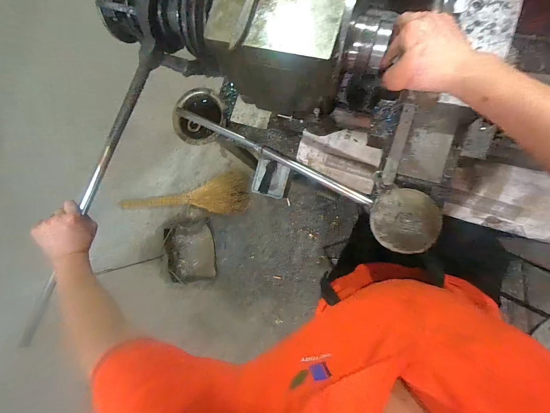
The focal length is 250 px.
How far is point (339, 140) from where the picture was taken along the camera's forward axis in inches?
22.26

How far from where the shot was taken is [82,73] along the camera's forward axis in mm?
790

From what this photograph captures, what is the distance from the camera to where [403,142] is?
40.7 centimetres

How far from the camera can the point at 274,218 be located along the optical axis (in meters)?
1.390

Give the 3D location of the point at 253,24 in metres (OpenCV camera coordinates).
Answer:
(-0.028, -0.236, 0.328)

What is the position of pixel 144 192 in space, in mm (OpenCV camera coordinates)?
(-803, -84, 1551)

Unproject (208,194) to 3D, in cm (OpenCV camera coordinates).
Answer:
(-37.5, -6.7, 143.0)

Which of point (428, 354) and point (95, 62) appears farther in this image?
point (95, 62)

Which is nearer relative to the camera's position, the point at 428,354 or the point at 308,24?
the point at 428,354

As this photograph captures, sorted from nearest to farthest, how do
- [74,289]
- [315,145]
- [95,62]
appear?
[74,289], [315,145], [95,62]

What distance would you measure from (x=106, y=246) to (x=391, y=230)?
4.965ft

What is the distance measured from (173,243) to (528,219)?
1427mm

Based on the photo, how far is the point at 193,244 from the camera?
145.4 cm

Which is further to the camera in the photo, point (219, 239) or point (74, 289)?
point (219, 239)

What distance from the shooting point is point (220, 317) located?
136.4cm

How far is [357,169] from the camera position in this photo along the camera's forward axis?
0.583 metres

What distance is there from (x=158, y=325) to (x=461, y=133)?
1.519 m

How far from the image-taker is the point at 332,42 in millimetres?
311

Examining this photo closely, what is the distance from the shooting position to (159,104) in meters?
1.444

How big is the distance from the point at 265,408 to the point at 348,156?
487 mm

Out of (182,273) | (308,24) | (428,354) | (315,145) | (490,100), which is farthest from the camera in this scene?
(182,273)

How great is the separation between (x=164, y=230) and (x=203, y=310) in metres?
0.504

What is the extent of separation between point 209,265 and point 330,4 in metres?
1.338
